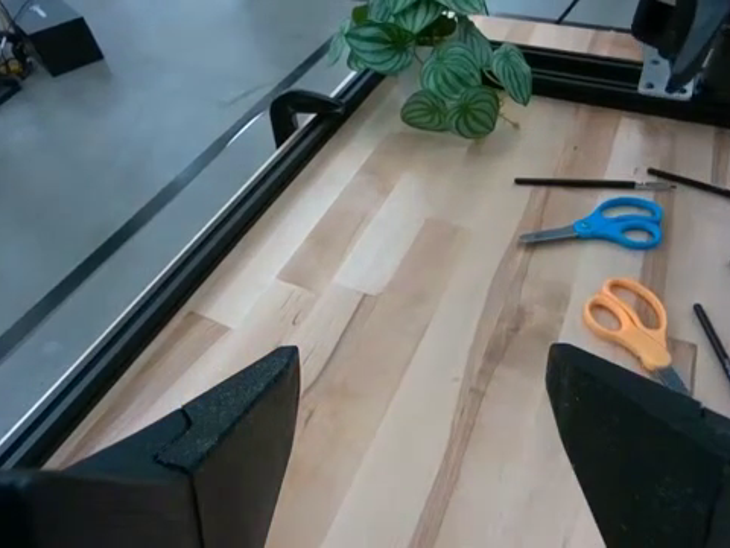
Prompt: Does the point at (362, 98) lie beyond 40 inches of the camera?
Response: no

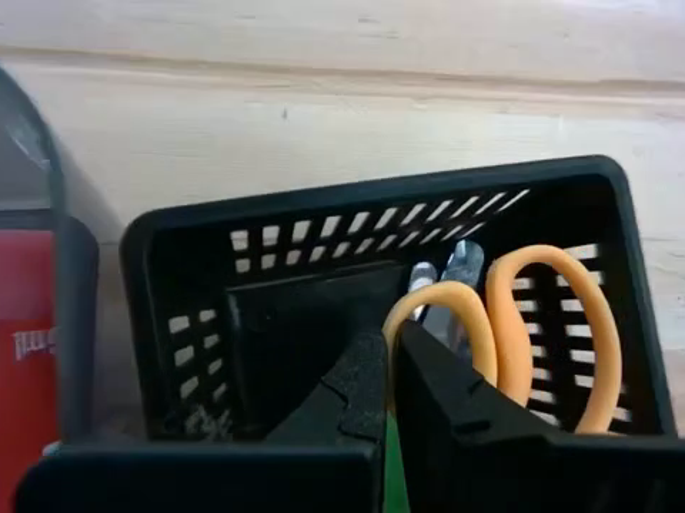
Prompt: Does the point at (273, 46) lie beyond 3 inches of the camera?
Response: yes

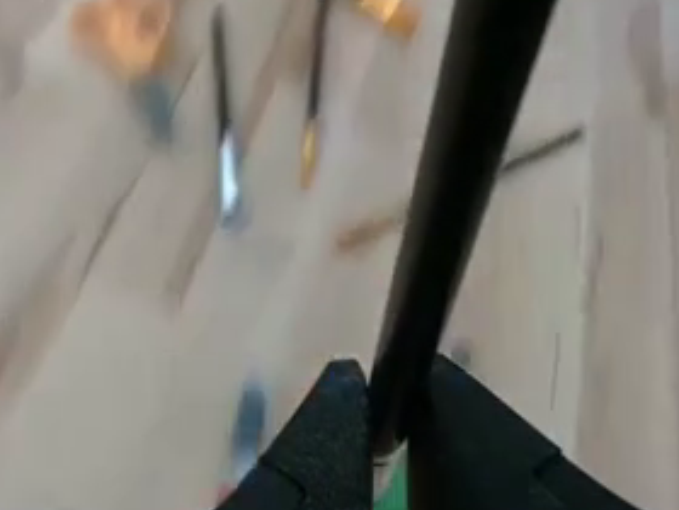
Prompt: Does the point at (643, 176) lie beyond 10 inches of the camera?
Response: yes

